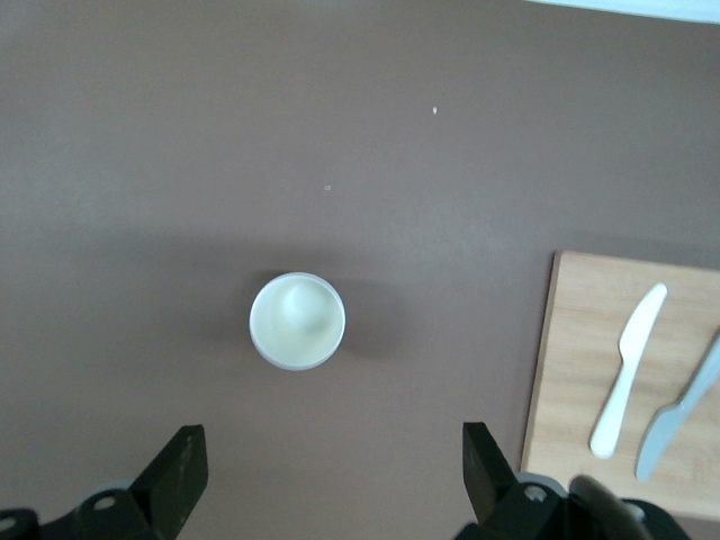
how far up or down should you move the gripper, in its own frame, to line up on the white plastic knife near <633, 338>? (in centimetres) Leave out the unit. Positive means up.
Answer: -3.1
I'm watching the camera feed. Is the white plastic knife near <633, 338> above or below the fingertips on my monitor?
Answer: above
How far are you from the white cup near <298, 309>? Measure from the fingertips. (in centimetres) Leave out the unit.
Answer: 22.7
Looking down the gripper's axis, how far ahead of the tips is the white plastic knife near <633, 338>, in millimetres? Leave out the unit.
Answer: 238
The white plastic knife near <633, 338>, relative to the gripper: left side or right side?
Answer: right
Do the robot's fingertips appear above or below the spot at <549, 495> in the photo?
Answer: above
